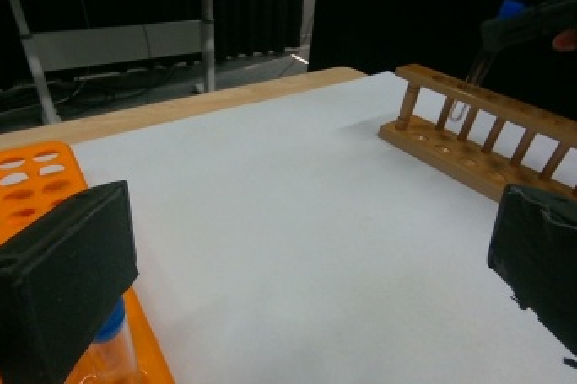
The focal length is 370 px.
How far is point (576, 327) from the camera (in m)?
0.07
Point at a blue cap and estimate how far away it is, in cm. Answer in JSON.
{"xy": [512, 7], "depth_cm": 31.6}
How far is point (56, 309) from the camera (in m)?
0.06
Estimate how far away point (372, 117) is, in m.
0.49
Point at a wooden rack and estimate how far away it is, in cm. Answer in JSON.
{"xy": [469, 160], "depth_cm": 38.9}
